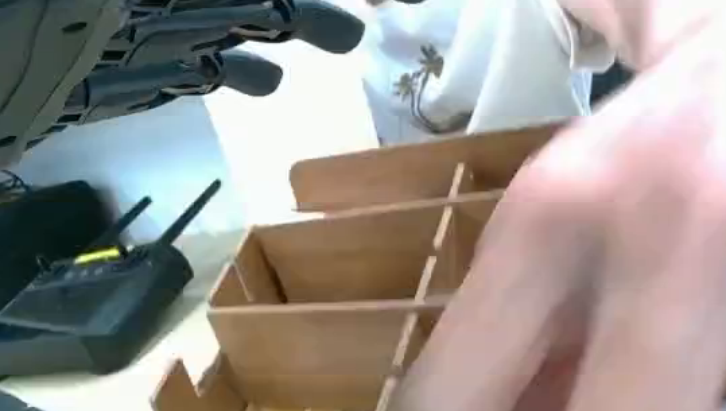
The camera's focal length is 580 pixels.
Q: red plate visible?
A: Nope
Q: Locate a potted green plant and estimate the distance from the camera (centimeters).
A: I can't tell, because I don't see any potted green plant.
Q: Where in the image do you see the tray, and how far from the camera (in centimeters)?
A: (353, 259), 25.3 cm
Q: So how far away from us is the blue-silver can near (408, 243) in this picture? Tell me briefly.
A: The camera can't see the blue-silver can from here.
